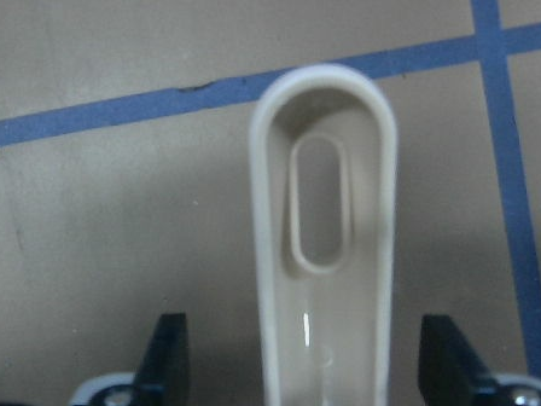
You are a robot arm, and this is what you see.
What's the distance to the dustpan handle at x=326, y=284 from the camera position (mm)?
174
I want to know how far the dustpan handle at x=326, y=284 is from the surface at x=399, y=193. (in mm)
58
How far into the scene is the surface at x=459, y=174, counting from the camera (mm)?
213
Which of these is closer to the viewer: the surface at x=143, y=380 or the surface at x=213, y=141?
surface at x=143, y=380
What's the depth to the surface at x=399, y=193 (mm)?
214
